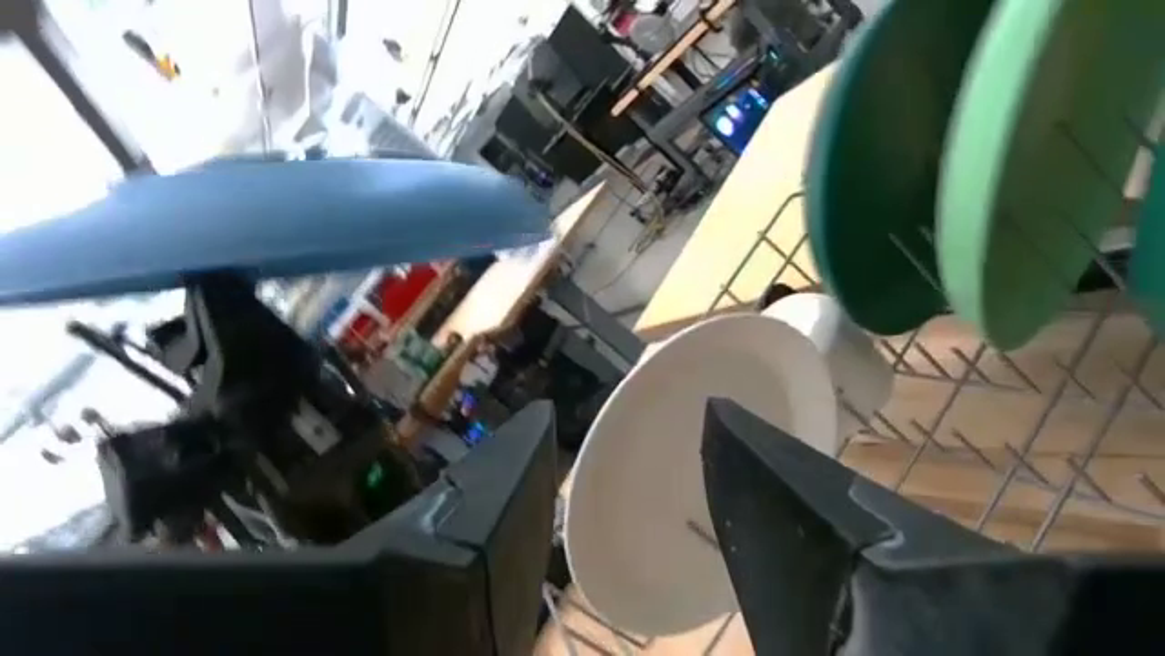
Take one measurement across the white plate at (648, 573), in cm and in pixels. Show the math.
Real size ≈ 22.2 cm
Edge pixels: (601, 613), (785, 324)
Size in pixels = √((785 - 601)² + (613 - 324)²) = 343 px
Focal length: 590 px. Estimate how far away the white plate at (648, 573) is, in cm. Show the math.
Depth = focal length · real size / size in pixels = 590 · 22.2 / 343 = 38.2 cm
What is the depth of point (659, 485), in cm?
39.0
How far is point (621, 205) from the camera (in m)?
4.757
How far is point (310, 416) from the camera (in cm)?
30.9
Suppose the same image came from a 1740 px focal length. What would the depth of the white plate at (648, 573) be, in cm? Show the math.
Depth = focal length · real size / size in pixels = 1740 · 22.2 / 343 = 112.6 cm
